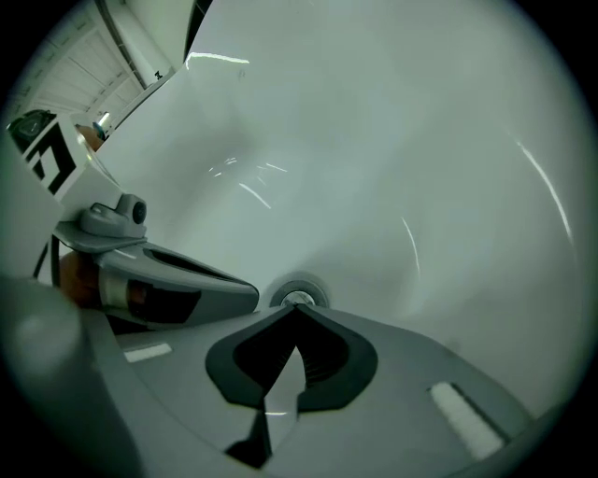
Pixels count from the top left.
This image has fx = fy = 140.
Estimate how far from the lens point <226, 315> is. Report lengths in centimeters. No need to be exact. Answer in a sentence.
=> The scene depth at point <226, 315> is 8 cm.
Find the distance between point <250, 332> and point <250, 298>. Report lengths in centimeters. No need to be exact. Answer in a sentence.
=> The distance of point <250, 332> from point <250, 298> is about 4 cm.
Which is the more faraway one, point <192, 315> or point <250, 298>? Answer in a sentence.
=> From the camera's viewpoint, the farther of point <192, 315> and point <250, 298> is point <250, 298>.
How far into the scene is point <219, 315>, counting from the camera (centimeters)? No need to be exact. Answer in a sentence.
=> From the lens, point <219, 315> is about 8 cm away.
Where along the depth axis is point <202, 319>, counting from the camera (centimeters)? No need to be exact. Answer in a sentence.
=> The scene depth at point <202, 319> is 7 cm.
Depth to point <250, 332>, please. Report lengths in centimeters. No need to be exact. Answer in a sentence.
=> The depth of point <250, 332> is 6 cm.
